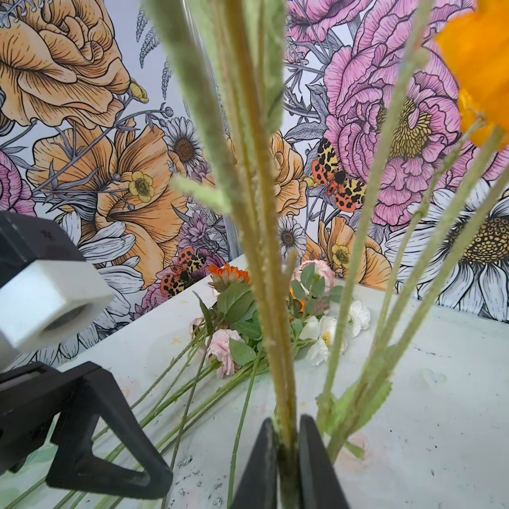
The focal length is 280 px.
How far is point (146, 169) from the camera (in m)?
0.662
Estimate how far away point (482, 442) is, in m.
0.340
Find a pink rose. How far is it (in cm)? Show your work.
Pixel: (220, 343)
Edges: (221, 377), (227, 329)
Size in the image = sqrt((227 - 221)^2 + (377 - 329)^2) = 48 px
Real size ≈ 7.6 cm
Depth = focal length * real size / size in the image = 280 * 7.6 / 48 = 44.3 cm
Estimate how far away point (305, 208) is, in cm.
70.9
